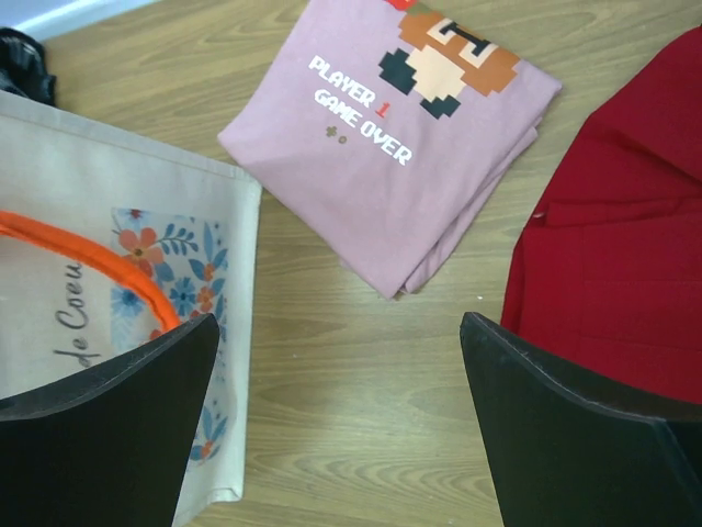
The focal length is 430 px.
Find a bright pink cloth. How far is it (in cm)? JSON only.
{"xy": [386, 121], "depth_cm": 37.1}
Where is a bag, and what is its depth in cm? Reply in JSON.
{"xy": [177, 211], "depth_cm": 35.4}
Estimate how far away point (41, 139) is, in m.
0.257
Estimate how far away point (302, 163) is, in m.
0.401
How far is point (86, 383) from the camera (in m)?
0.087
